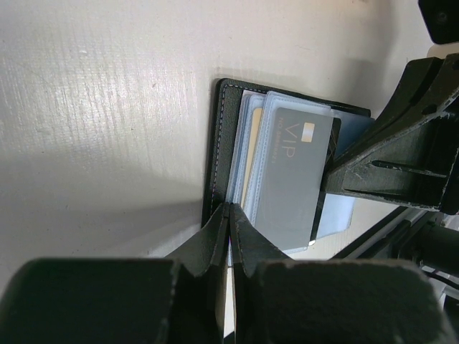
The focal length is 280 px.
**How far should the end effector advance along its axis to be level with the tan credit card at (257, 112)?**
About 3.2cm.

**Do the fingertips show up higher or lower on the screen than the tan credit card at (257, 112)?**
Lower.

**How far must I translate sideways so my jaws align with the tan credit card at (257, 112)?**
Right: 1.5cm.

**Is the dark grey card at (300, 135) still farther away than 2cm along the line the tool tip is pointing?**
Yes.

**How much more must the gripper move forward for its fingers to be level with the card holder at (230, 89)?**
About 3.5cm.

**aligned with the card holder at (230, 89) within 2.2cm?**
No.

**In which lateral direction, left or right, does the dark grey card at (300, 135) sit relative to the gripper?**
Right.

